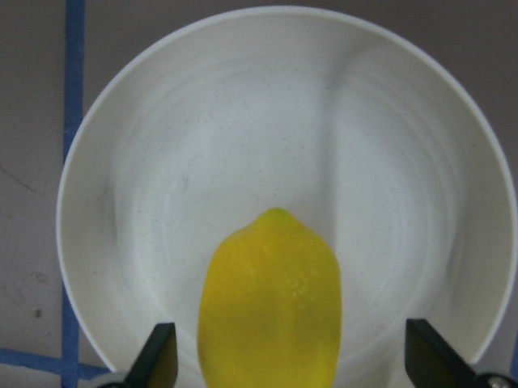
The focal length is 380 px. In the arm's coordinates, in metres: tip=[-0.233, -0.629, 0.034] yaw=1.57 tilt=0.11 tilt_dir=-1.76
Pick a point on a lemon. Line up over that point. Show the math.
Lemon: pixel (272, 298)
Spot straight below the gripper: (288, 329)
Gap right in the image ≈ -0.005 m
Gap up in the image ≈ 0.023 m
Image right, in the arm's axes = (cos(yaw), sin(yaw)) = (cos(1.57), sin(1.57)) = (0.001, 1.000)
Image up, in the arm's axes = (-sin(yaw), cos(yaw)) = (-1.000, 0.001)
Move = gap right * image right + gap up * image up = -0.005 * (0.001, 1.000) + 0.023 * (-1.000, 0.001) = (-0.023, -0.005) m
New position = tip + move = (-0.233, -0.629) + (-0.023, -0.005) = (-0.256, -0.634) m
Length of the move = sqrt((-0.023)^2 + (-0.005)^2) = 0.024 m
Already lined up (within 0.02 m)? 0.024 >= 0.02, so no
